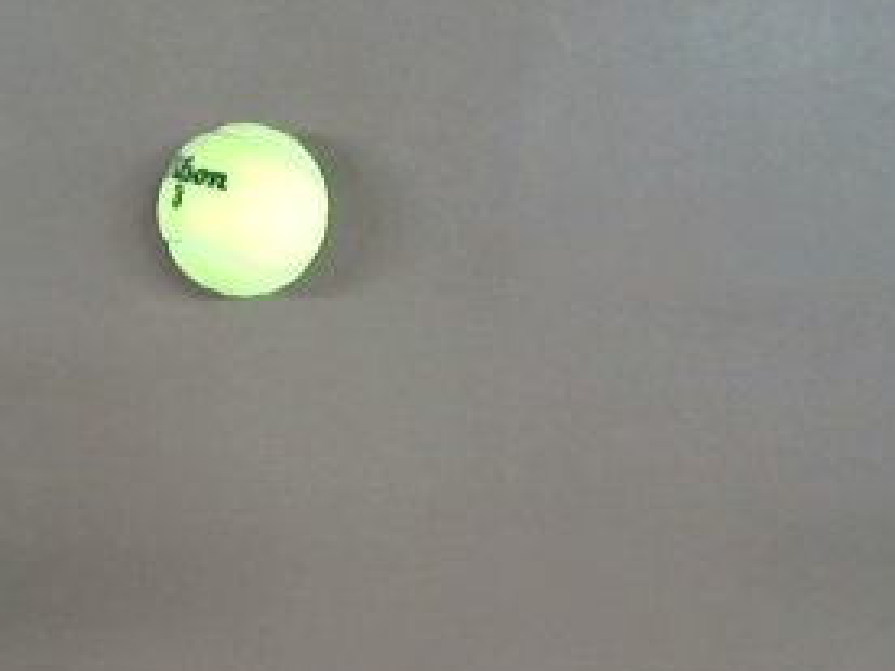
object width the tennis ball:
67 millimetres.
